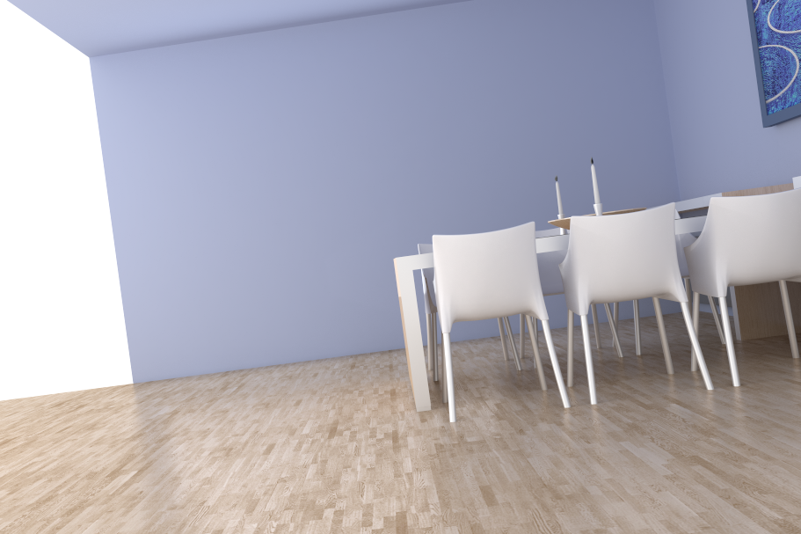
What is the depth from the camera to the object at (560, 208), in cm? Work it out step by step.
Edges: (557, 176), (563, 234)
Actual span across the view ≈ 33.5 cm
Span in pixels = √((563 − 557)² + (234 − 176)²) = 58 px
Focal length ≈ 780 px
Depth = focal length × actual span ÷ span in pixels = 780 × 33.5 ÷ 58 = 450.5 cm
